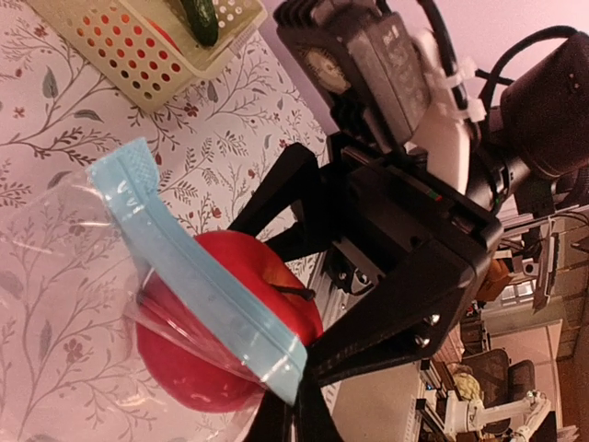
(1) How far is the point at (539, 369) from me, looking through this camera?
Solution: 216.2 centimeters
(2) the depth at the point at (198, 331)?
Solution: 9.0 centimeters
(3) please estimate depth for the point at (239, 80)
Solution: 40.1 centimeters
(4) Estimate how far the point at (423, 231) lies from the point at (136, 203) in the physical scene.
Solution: 9.4 centimeters
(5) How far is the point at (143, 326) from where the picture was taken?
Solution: 9.5 centimeters
